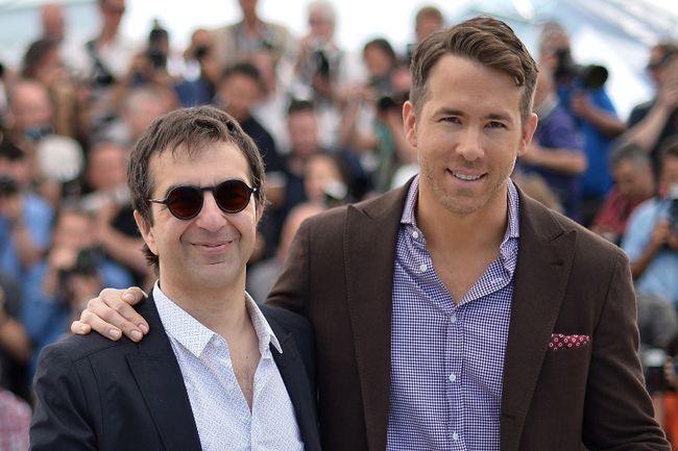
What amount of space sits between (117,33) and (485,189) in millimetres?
6261

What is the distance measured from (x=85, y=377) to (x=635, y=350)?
4.71ft

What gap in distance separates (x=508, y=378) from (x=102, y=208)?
4.46m

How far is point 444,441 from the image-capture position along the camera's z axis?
2.85m

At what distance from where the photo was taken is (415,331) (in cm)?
294

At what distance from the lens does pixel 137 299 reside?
273 cm

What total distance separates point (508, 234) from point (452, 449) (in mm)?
593

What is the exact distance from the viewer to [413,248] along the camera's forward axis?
301 cm

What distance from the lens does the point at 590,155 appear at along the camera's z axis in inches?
296

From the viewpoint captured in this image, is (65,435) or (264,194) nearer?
(65,435)

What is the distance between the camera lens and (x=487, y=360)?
9.46ft

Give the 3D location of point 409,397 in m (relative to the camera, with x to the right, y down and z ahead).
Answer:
(0.19, 0.45, 2.90)

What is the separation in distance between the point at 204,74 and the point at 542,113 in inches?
105

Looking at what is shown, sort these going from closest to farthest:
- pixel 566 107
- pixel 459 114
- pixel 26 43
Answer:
pixel 459 114
pixel 566 107
pixel 26 43

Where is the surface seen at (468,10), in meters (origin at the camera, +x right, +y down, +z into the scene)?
(1.14, -1.88, 9.68)

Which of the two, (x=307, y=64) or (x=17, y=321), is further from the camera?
(x=307, y=64)

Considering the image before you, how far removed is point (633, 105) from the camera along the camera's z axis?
27.0 ft

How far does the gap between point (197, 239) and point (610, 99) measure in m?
5.73

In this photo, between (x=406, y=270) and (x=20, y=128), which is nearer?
(x=406, y=270)

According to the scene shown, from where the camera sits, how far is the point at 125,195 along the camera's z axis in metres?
6.95

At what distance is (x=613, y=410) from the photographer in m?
2.89

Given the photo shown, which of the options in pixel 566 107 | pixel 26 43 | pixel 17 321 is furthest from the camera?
pixel 26 43

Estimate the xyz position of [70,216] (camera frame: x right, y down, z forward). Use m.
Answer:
(-1.61, -0.06, 6.62)
